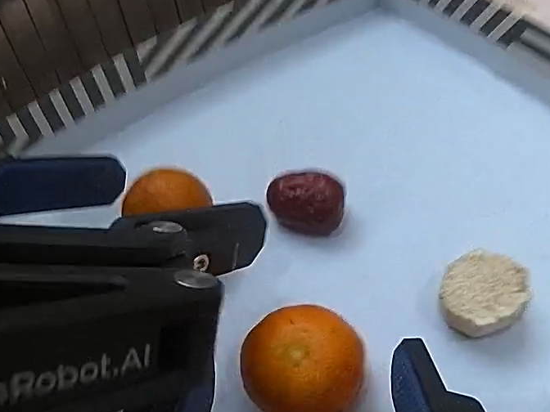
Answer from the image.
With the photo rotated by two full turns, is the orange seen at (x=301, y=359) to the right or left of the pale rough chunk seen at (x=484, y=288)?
left
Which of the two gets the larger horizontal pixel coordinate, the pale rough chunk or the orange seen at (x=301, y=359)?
the pale rough chunk
